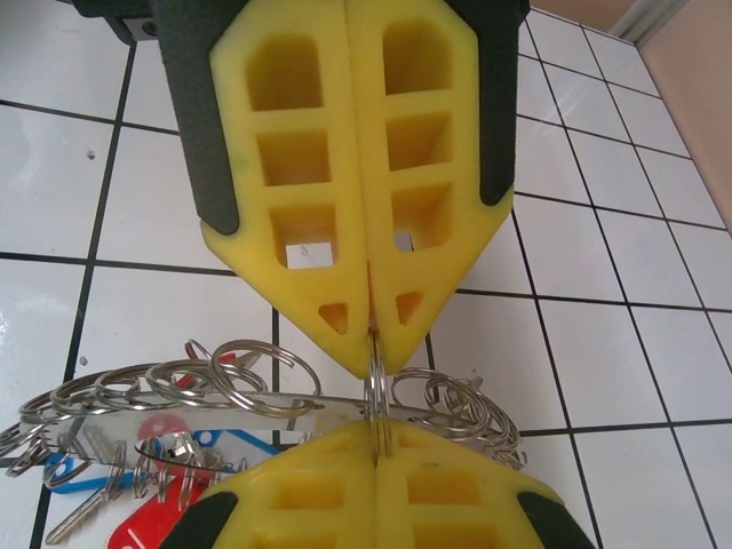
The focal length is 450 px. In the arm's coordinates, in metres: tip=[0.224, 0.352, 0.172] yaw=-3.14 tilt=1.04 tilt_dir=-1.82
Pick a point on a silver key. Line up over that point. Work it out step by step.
Silver key: at (85, 511)
Going straight down, the gripper lands at: (250, 499)
Offset right in the image ≈ -0.070 m
Offset up in the image ≈ -0.006 m
Image right, in the arm's axes = (cos(yaw), sin(yaw)) = (cos(-3.14), sin(-3.14)) = (-1.000, -0.002)
Image up, in the arm's axes = (-sin(yaw), cos(yaw)) = (0.002, -1.000)
Move = offset right × image right + offset up × image up = -0.070 × (-1.000, -0.002) + (-0.006) × (0.002, -1.000) = (0.070, 0.006) m
New position = tip + move = (0.224, 0.352) + (0.070, 0.006) = (0.294, 0.358) m
Distance to move = √(0.070² + 0.006²) = 0.070 m
Lined up to begin with (within 0.02 m)? 0.070 ≥ 0.02, so no
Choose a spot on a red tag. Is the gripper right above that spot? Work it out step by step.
Red tag: at (151, 523)
Going straight down, the gripper lands at: (250, 499)
Offset right in the image ≈ -0.042 m
Offset up in the image ≈ -0.010 m
Image right, in the arm's axes = (cos(yaw), sin(yaw)) = (cos(-3.14), sin(-3.14)) = (-1.000, -0.002)
Image up, in the arm's axes = (-sin(yaw), cos(yaw)) = (0.002, -1.000)
Move = offset right × image right + offset up × image up = -0.042 × (-1.000, -0.002) + (-0.010) × (0.002, -1.000) = (0.042, 0.010) m
New position = tip + move = (0.224, 0.352) + (0.042, 0.010) = (0.266, 0.362) m
Distance to move = √(0.042² + 0.010²) = 0.043 m
Lined up (within 0.02 m)? 0.043 ≥ 0.02, so no
